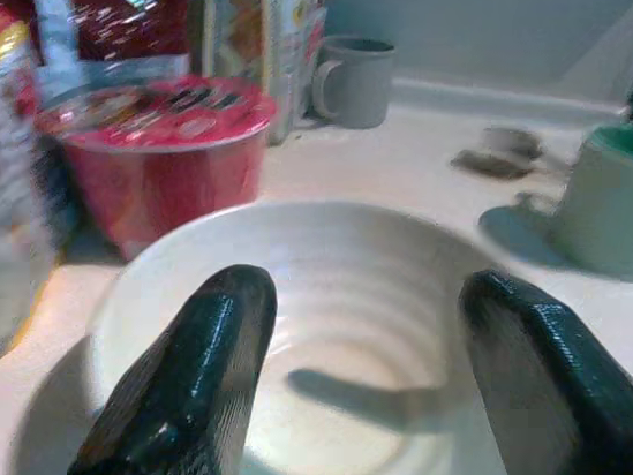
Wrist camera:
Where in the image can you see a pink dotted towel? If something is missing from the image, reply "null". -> null
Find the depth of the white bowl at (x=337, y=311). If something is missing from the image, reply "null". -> roughly 8.8in
